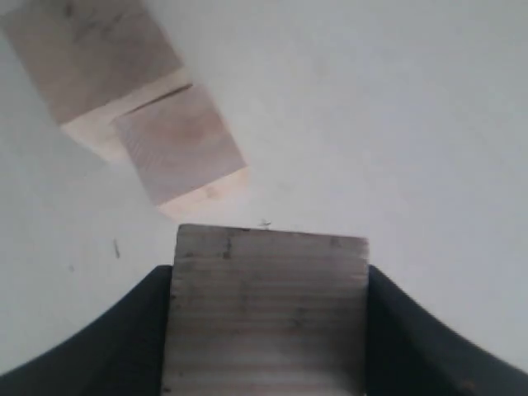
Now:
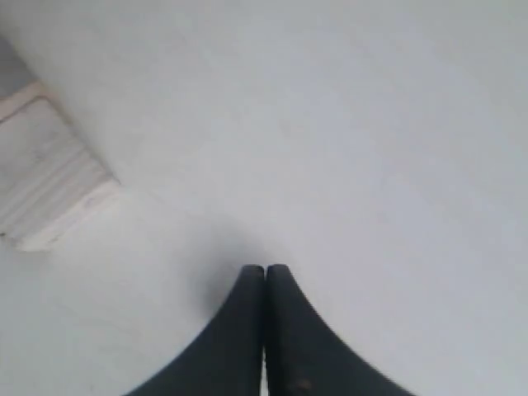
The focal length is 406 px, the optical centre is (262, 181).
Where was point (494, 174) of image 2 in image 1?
out of view
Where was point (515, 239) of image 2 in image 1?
out of view
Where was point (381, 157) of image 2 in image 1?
[492, 232]
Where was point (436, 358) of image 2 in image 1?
out of view
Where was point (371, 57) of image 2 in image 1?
[495, 142]
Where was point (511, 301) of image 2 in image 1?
out of view
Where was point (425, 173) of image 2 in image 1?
out of view
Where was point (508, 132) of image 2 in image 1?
out of view
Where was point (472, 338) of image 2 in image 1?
out of view
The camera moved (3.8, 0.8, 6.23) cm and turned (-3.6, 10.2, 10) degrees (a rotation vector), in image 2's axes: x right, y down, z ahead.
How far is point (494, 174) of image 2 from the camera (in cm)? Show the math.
Match in image 1: out of view, so can't triangulate
Depth ≈ 28.7 cm
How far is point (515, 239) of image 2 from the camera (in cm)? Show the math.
Match in image 1: out of view, so can't triangulate
Depth ≈ 28.4 cm
